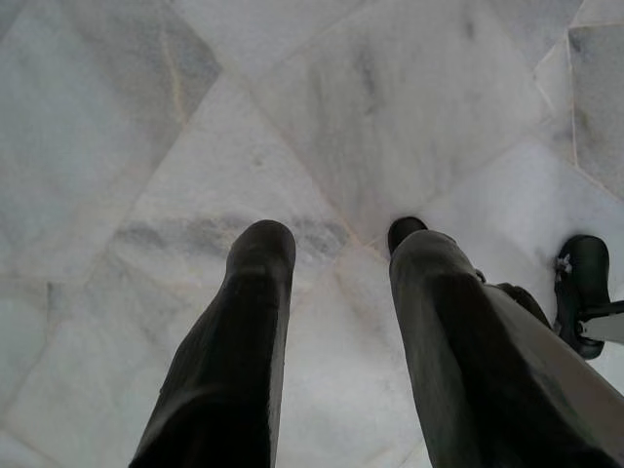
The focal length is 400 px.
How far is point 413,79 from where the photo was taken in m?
0.616

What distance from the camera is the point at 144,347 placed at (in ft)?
2.249

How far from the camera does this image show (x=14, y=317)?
69.3cm

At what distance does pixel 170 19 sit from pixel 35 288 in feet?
1.672

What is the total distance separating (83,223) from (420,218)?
1.849ft

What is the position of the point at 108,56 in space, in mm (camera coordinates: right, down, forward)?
(-336, -293, 639)

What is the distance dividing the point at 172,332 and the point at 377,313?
35.2 cm

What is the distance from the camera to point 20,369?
70.2cm

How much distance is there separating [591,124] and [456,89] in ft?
0.705

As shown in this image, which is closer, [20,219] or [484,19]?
[484,19]

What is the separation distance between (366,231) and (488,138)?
240 millimetres

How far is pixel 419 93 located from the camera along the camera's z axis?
2.025ft

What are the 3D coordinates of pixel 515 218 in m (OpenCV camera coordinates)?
(0.317, -0.027, 0.626)

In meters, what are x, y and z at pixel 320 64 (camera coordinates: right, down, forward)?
(0.008, -0.269, 0.621)

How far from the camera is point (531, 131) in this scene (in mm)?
614

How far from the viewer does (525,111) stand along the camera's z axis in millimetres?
612

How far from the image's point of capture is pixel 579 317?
0.588 metres

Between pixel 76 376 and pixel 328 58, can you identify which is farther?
pixel 76 376

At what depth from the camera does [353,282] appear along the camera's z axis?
25.53 inches

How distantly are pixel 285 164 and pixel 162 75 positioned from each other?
246mm
